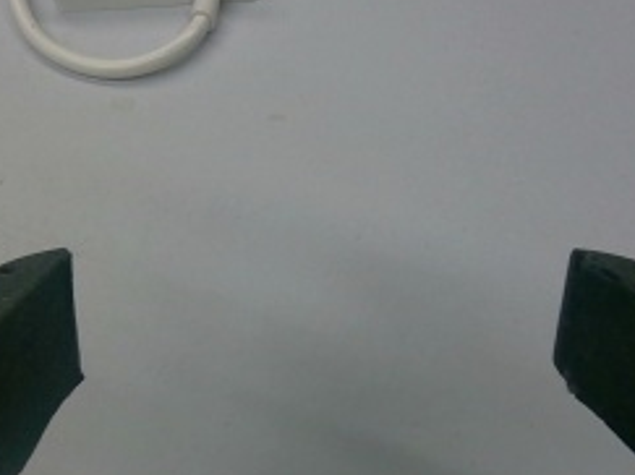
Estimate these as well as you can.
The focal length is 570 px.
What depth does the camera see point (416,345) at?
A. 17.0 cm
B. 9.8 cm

A

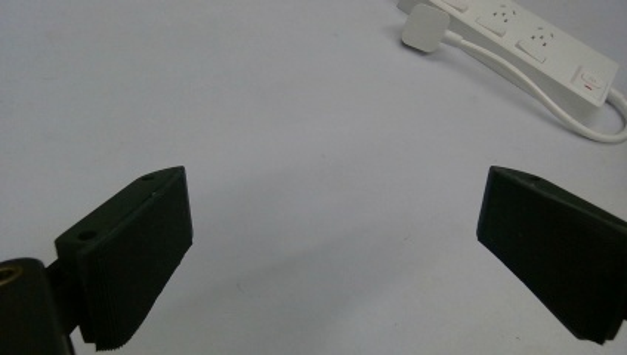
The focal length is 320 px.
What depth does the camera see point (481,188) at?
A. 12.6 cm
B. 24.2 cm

B

